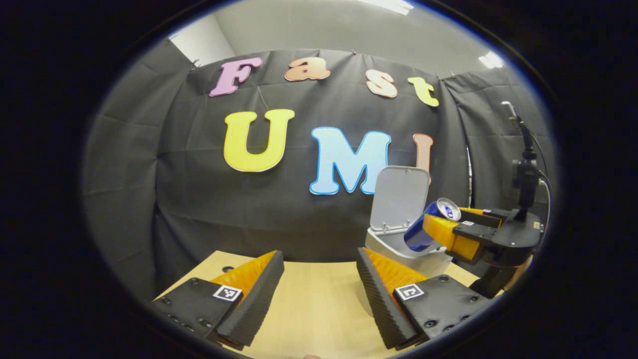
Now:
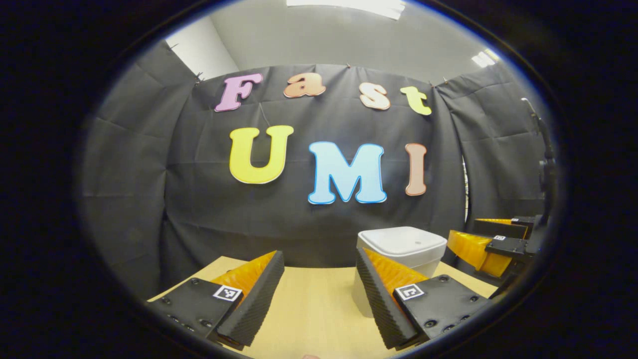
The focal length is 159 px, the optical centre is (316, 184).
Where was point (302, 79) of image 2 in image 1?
[305, 63]
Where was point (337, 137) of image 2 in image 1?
[342, 123]
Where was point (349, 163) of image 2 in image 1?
[354, 151]
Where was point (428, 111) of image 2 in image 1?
[436, 103]
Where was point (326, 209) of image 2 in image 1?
[329, 200]
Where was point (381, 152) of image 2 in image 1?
[388, 140]
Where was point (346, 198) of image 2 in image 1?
[350, 189]
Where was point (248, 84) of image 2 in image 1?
[246, 67]
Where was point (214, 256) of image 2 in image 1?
[208, 250]
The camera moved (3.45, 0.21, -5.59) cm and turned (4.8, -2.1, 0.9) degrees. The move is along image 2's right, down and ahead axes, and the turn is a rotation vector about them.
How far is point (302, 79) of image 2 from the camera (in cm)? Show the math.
Same point in image 1: (305, 63)
Lens distortion: too large to triangulate
Depth by eye ≈ 73.3 cm
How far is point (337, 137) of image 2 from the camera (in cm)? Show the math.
Same point in image 1: (342, 123)
Lens distortion: too large to triangulate
Depth by eye ≈ 71.8 cm
